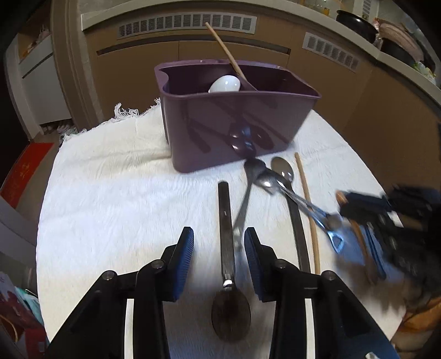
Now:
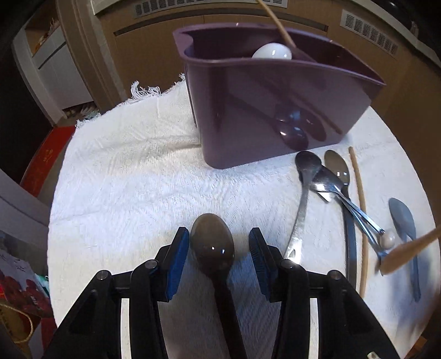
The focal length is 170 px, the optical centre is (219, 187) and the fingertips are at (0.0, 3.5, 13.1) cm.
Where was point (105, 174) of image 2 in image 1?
[93, 178]
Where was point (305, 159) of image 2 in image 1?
[252, 164]
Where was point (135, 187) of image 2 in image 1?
[119, 188]
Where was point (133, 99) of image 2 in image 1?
[115, 119]
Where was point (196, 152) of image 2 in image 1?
[167, 161]
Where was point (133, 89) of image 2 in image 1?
[116, 110]
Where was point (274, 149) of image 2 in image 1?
[227, 158]
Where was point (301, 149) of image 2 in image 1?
[249, 157]
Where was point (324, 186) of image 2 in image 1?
[268, 183]
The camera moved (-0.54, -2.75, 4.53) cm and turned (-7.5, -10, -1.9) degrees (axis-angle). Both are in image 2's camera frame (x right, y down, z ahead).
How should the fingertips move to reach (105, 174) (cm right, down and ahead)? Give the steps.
Match in image 1: (93, 178)
Lens distortion: too large to triangulate
Estimated depth: about 16.4 cm
Right of the camera: about -13.1 cm
Down from the camera: about -1.6 cm
From the fingertips = (right, down, depth) - fingertips = (-13.1, -1.6, 16.4) - (0.0, 3.5, 13.1) = (-13.1, -5.1, 3.3) cm
Is that point where the fingertips would close? no
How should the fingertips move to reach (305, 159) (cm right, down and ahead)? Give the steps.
Match in image 1: (252, 164)
Lens distortion: too large to triangulate
Estimated depth: about 16.0 cm
Right of the camera: about 9.0 cm
Down from the camera: about -3.0 cm
From the fingertips = (right, down, depth) - fingertips = (9.0, -3.0, 16.0) - (0.0, 3.5, 13.1) = (9.0, -6.5, 2.9) cm
Is that point where the fingertips would close? no
